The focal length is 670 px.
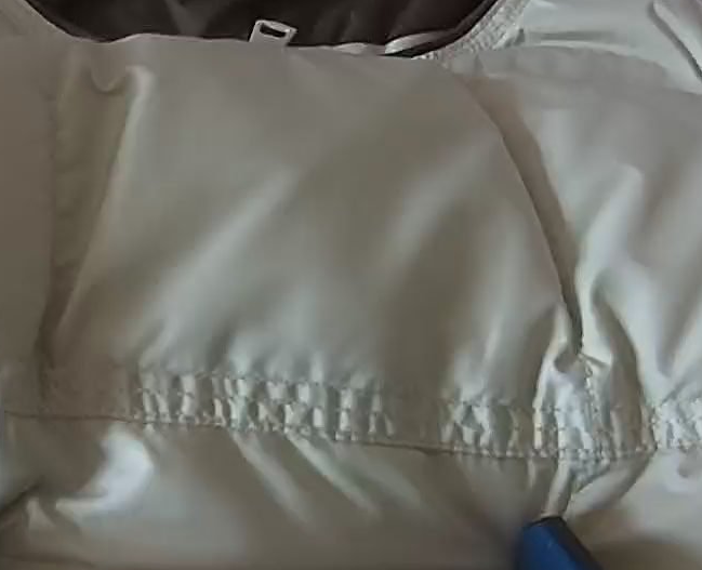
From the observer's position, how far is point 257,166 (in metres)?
0.10

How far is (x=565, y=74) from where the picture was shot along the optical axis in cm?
17.3

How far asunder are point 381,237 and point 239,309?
2.5cm

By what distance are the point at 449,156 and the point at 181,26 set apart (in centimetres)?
10.5

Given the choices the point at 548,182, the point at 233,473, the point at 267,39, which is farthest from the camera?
the point at 267,39

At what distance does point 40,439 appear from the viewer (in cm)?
9.3

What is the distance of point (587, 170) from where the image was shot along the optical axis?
0.395ft

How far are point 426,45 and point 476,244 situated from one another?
0.10 meters

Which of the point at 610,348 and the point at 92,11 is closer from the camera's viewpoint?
the point at 610,348

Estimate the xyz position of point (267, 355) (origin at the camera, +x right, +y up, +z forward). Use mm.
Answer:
(-13, -11, 100)

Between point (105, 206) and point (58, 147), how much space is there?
15mm

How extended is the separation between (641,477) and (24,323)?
0.359 ft

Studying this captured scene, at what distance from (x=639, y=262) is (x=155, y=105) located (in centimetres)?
8.9

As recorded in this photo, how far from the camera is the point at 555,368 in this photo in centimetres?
11.1

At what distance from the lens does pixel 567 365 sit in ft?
0.36

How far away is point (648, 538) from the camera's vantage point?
0.11 meters

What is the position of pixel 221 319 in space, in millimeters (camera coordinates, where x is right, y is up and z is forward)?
(-19, -5, 99)

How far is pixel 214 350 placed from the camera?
0.324 ft

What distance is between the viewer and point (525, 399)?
11.0 centimetres

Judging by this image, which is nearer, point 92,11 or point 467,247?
point 467,247

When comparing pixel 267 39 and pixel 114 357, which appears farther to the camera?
pixel 267 39

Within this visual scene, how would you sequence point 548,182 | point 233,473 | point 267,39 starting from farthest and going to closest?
1. point 267,39
2. point 548,182
3. point 233,473

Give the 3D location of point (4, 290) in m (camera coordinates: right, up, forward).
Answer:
(-0.053, 0.000, 0.092)
